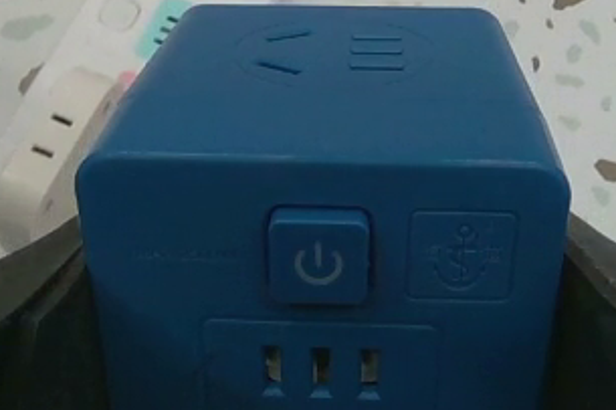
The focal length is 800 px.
The physical width of the power button comes out to 12 millimetres.
The estimated depth of the power button from the camera is 93 millimetres.
